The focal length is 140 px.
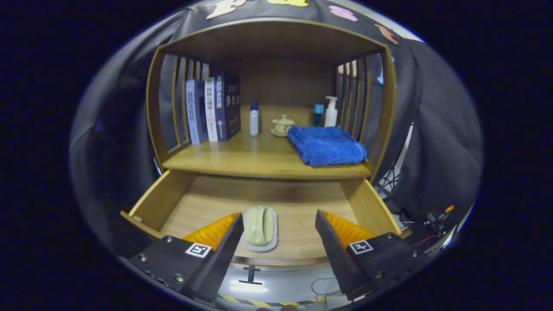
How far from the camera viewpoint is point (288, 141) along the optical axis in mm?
449

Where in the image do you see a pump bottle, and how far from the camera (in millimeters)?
(331, 112), 451 millimeters

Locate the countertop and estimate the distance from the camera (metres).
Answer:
(259, 162), 0.320 metres

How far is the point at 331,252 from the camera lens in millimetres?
84

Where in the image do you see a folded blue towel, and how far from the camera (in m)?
[326, 144], 0.299 m

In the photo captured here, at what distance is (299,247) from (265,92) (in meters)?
0.58

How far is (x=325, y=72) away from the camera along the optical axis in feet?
1.45

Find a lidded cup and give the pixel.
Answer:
[283, 125]

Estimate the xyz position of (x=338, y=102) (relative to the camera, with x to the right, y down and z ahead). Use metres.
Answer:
(0.224, -0.253, 0.456)

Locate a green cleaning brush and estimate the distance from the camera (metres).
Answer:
[259,227], 0.253 metres

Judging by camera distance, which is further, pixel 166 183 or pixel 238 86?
pixel 238 86

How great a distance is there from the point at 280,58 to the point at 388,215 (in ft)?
2.16

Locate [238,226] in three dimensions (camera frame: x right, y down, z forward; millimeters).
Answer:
(-41, 75, 124)

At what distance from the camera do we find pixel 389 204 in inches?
33.56

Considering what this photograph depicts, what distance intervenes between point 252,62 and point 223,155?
43.7 centimetres

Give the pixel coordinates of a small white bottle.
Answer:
(254,119)

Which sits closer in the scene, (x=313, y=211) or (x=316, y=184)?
(x=313, y=211)

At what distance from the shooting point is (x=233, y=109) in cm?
45.3

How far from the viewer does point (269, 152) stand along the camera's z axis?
1.211 ft

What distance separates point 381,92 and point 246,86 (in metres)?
0.65

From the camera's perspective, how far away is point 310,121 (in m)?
0.55

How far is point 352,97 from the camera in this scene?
36.8 cm

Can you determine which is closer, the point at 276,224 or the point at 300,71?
the point at 276,224
